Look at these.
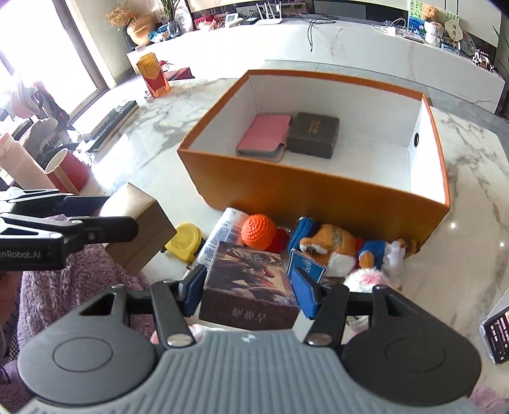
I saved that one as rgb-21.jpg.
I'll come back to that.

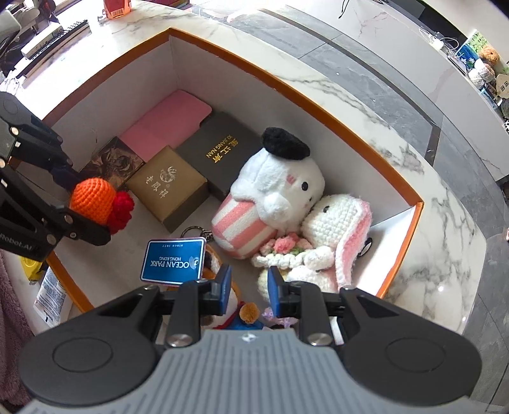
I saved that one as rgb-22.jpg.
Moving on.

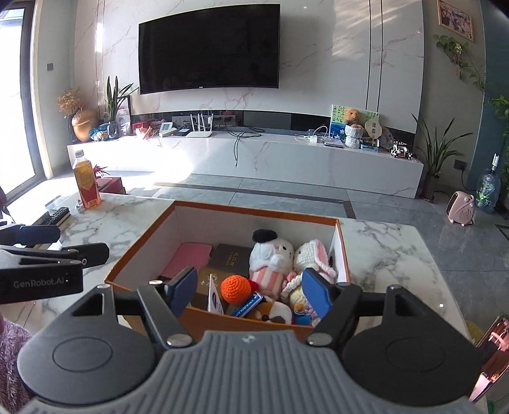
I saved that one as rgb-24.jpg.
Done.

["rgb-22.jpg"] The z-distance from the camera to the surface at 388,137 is 32.1 cm.
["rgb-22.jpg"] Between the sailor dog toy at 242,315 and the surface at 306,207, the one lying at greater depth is the surface at 306,207.
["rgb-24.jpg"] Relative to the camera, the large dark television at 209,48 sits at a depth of 147.2 cm.
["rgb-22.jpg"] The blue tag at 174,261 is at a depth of 17.9 cm.
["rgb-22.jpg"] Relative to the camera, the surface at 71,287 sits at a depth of 11.3 cm.
